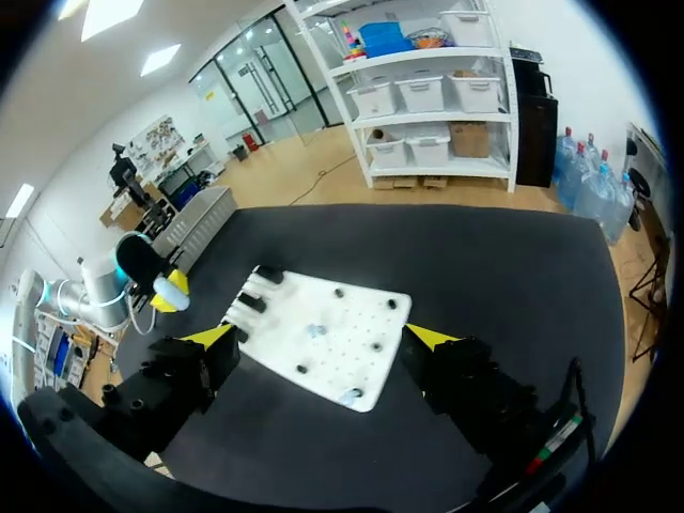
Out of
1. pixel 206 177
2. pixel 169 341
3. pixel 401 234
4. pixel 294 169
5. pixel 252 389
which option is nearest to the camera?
pixel 169 341

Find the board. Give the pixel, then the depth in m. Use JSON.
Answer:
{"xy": [353, 322], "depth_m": 0.287}

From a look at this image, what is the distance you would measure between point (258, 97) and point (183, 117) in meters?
1.535

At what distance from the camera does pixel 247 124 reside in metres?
3.699

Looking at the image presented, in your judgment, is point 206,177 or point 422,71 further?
point 206,177

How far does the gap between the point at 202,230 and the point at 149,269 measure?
314 millimetres

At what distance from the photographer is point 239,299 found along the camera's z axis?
1.178 ft

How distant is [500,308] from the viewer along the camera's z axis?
8.47 inches

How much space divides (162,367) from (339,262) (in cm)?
32.8

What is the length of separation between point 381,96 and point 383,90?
0.052m

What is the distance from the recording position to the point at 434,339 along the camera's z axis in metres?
0.080

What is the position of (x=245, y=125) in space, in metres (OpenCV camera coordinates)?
(-1.618, -2.415, 3.722)

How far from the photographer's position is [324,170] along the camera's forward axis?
229.0cm

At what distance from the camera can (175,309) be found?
238 mm

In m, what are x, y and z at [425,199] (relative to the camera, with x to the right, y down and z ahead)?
(0.687, -0.354, 1.467)

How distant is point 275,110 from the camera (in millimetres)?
3380

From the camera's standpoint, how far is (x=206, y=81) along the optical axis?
2.926 metres

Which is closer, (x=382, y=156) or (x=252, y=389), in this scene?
(x=252, y=389)
